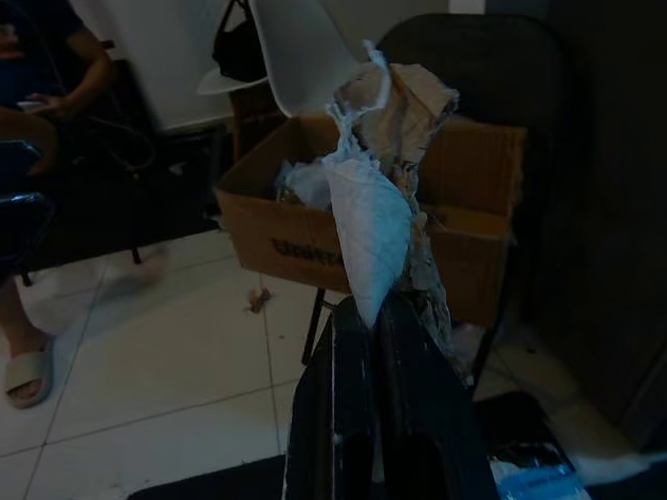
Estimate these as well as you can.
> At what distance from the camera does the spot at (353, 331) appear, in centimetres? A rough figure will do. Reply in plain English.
In camera coordinates, the spot at (353, 331) has a depth of 8 cm.
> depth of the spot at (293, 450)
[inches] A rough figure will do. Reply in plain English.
The camera sees the spot at (293, 450) at a depth of 3 in.
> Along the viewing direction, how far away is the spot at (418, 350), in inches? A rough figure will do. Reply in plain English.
Seen from the camera, the spot at (418, 350) lies at a depth of 3 in.
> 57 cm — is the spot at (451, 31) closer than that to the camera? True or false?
False.
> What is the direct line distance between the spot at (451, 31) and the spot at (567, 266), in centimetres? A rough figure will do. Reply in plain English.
Measured in 3D, the distance from the spot at (451, 31) to the spot at (567, 266) is 50 cm.
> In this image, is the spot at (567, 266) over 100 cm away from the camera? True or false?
False.
